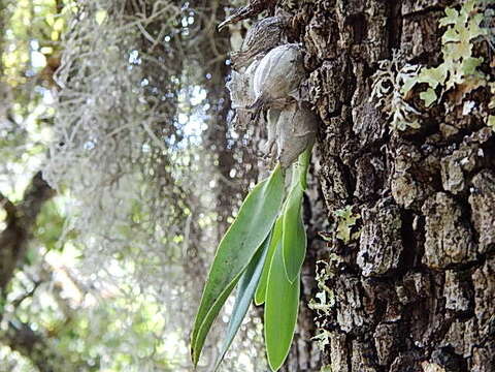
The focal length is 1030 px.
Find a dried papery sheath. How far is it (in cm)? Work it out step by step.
Position in the image: (278, 75)
Endpoints: (257, 109), (297, 44)
Size in pixels = √((297 − 257)² + (109 − 44)²) = 76 px
Physical size ≈ 2.9 cm
Depth = focal length × physical size / size in pixels = 1030 × 2.9 / 76 = 39.3 cm
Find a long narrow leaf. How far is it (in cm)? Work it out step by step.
Position in the image: (236, 253)
Endpoints: (191, 354), (279, 168)
Size in pixels = √((279 − 191)² + (354 − 168)²) = 206 px
Physical size ≈ 8.7 cm
Depth = focal length × physical size / size in pixels = 1030 × 8.7 / 206 = 43.5 cm
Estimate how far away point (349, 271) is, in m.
0.394
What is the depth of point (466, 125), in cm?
35.6
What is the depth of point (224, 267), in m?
0.430
